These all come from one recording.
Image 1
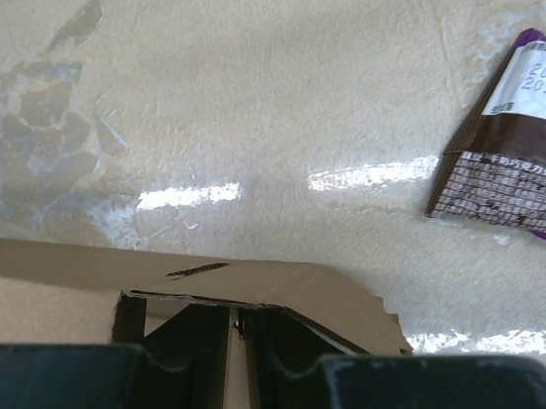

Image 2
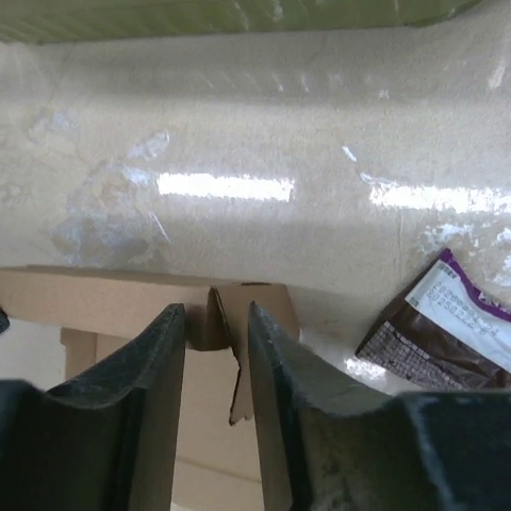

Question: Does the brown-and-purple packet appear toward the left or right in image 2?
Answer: Right

